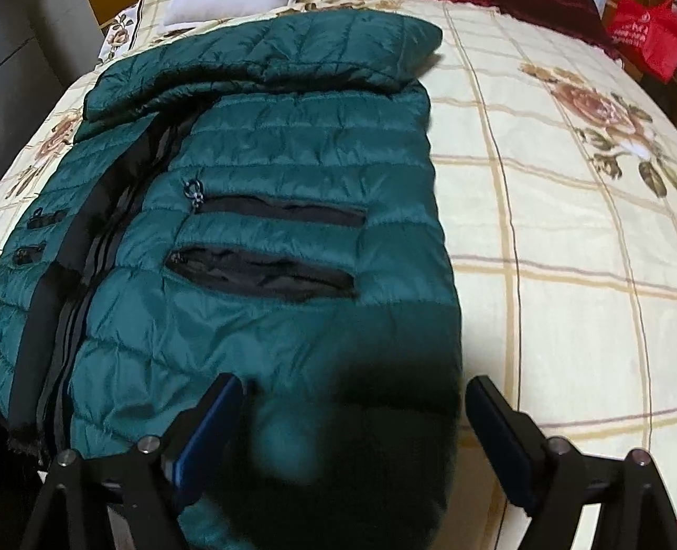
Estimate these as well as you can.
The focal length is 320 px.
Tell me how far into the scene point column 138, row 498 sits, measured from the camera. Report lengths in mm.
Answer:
48 millimeters
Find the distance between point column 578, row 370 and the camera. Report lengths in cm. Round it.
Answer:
14 centimeters
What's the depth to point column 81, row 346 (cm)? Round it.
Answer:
14 centimeters
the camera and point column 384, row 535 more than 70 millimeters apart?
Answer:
yes
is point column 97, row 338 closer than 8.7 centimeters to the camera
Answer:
no
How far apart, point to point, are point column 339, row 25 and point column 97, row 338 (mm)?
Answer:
332 millimeters
